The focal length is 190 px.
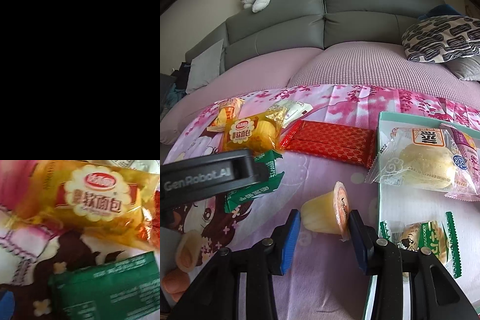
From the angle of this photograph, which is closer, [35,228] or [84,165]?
[84,165]

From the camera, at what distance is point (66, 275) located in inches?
4.43

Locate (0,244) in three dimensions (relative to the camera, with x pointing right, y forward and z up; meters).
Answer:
(-0.059, 0.130, -0.003)

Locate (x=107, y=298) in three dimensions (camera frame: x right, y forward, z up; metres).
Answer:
(0.016, 0.108, -0.035)

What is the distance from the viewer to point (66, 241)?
5.50 inches

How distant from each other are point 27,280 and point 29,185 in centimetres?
6.7

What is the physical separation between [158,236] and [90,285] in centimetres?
7.8

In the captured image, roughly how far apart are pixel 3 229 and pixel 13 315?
0.207 feet

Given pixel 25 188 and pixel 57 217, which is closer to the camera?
pixel 57 217

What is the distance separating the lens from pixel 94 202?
0.365 feet

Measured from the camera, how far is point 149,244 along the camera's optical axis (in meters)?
0.13

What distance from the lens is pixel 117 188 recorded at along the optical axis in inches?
4.41

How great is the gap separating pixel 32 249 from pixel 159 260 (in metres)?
0.10

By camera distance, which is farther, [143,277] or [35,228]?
[35,228]

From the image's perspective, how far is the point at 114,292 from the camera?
4.32 inches

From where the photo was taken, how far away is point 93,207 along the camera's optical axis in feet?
0.37

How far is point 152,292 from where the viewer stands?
11.2 centimetres

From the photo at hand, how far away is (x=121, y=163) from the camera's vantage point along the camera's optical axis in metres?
0.16

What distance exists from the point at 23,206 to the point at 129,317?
0.10 m

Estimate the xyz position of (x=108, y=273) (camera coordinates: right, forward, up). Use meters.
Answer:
(0.018, 0.113, -0.021)

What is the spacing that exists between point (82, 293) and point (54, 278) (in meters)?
0.02
